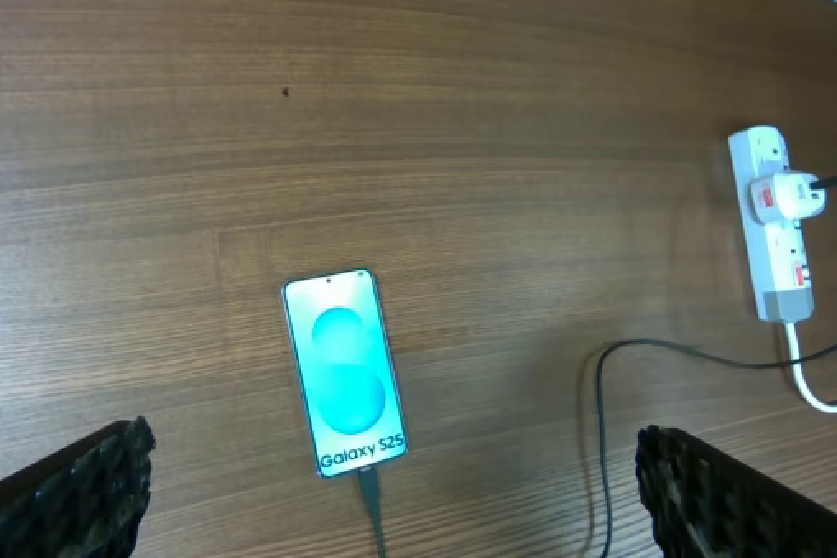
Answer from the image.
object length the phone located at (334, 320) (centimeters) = 14
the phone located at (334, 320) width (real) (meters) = 0.07
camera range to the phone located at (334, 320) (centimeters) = 40
